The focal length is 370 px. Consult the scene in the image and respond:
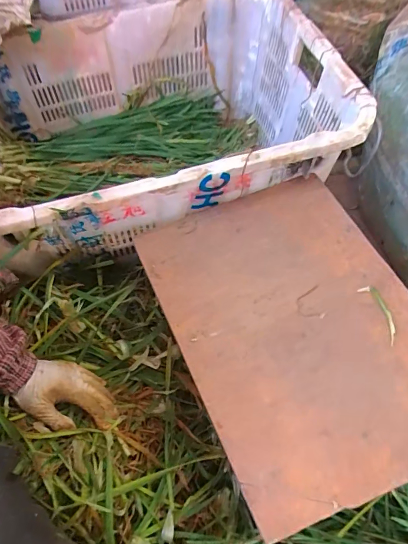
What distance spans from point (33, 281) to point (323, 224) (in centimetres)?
50.7

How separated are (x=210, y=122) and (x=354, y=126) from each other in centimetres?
46.1

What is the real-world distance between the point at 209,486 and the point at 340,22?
2.958ft

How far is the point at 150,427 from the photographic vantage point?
1.778 ft

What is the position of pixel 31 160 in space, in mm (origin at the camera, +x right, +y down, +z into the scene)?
(-376, -239, 800)

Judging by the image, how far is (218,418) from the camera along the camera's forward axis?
44.0 centimetres

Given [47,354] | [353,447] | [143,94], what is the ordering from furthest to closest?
[143,94]
[47,354]
[353,447]

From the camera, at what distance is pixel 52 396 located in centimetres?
48.8

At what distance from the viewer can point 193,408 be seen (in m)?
0.58

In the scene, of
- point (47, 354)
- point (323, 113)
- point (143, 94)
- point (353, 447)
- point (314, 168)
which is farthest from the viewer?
point (143, 94)

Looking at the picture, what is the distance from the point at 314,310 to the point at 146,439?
0.31 meters

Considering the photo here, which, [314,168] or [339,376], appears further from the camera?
[314,168]

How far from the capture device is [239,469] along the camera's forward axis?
413 millimetres

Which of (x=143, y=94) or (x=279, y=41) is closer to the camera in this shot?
(x=279, y=41)

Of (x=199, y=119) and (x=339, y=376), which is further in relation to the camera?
(x=199, y=119)

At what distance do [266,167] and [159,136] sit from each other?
411mm

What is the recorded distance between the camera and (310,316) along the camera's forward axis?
1.709 feet

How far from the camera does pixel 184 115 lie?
94.8 cm

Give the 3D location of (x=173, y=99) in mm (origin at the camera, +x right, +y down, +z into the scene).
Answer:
(-75, -404, 917)

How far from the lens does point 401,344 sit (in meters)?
0.50

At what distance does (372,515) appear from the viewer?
572 mm

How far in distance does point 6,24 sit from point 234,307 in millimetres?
574

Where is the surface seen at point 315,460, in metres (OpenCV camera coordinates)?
(0.129, 0.221, 0.419)
